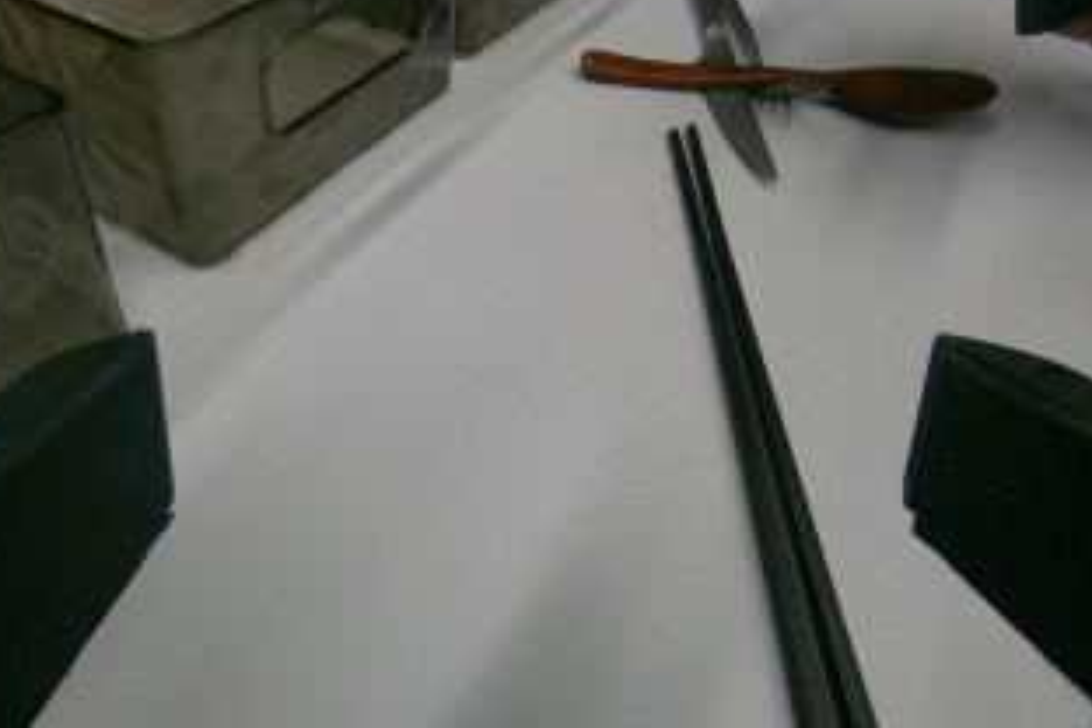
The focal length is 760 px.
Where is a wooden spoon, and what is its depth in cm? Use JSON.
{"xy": [904, 96], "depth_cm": 33.3}
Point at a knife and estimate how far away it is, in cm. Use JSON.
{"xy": [733, 113], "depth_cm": 32.8}
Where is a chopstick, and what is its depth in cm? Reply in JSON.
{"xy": [827, 684], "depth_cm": 16.3}
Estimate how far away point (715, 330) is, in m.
0.24
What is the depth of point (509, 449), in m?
0.20
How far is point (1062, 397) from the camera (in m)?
0.07
